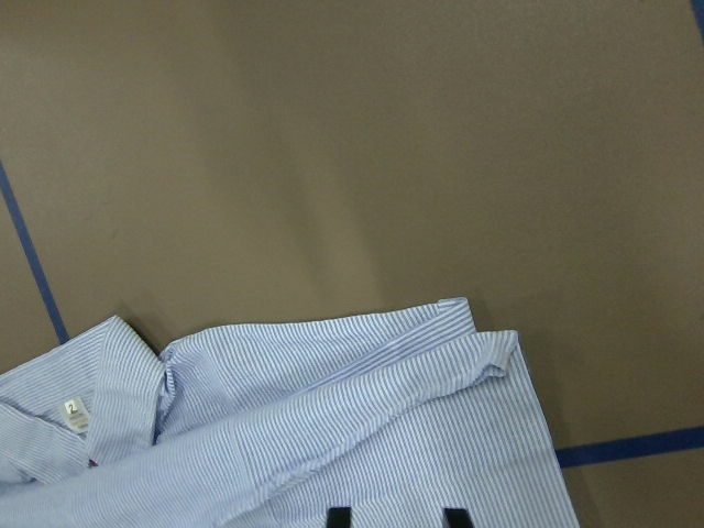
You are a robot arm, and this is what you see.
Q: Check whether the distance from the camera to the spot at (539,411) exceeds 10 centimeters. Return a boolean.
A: true
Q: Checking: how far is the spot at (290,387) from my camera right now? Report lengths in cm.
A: 28.5
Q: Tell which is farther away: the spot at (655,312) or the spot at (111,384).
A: spot at (111,384)
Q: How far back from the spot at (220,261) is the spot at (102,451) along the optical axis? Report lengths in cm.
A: 5.0
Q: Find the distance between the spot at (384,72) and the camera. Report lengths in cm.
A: 24.4
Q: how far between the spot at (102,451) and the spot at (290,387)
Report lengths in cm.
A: 15.7
